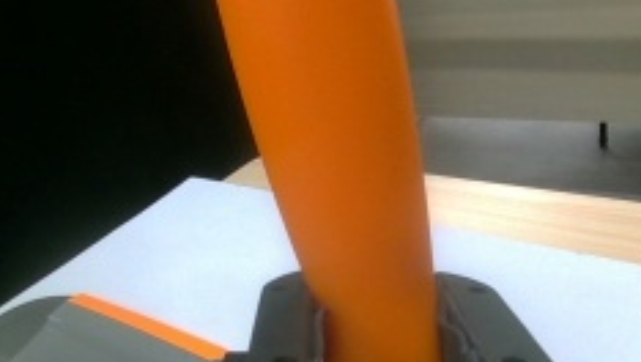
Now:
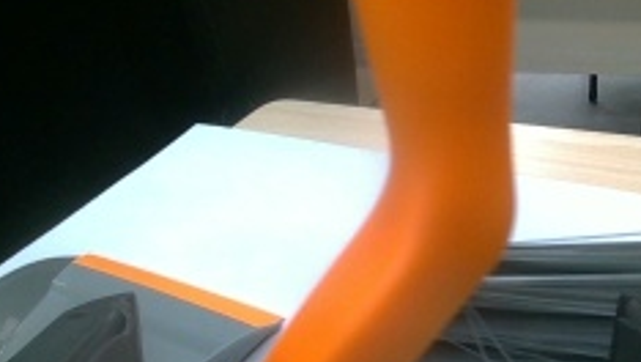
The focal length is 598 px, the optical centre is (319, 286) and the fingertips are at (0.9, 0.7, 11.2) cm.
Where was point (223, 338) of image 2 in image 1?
out of view
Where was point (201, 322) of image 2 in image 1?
[161, 353]
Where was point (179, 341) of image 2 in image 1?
out of view
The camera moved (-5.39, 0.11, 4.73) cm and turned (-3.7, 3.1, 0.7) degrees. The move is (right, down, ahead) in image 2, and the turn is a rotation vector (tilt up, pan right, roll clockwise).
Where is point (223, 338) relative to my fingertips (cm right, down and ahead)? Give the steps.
In image 1: out of view, so can't triangulate
Depth by eye ≈ 31.8 cm
Right of the camera = (x − centre x) × depth / focal length = (223 − 319) × 31.8 / 598 = -5.1 cm
Down from the camera = (y − centre y) × depth / focal length = (338 − 286) × 31.8 / 598 = 2.8 cm
From the fingertips = (right, down, depth) − fingertips = (-5.1, 2.8, 31.8) − (0.9, 0.7, 11.2) = (-6.0, 2.1, 20.6) cm
Between the fingers? no
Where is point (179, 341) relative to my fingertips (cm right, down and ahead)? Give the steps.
In image 1: out of view, so can't triangulate
Depth by eye ≈ 32.5 cm
Right of the camera = (x − centre x) × depth / focal length = (179 − 319) × 32.5 / 598 = -7.6 cm
Down from the camera = (y − centre y) × depth / focal length = (341 − 286) × 32.5 / 598 = 3.0 cm
From the fingertips = (right, down, depth) − fingertips = (-7.6, 3.0, 32.5) − (0.9, 0.7, 11.2) = (-8.5, 2.3, 21.3) cm
Between the fingers? no
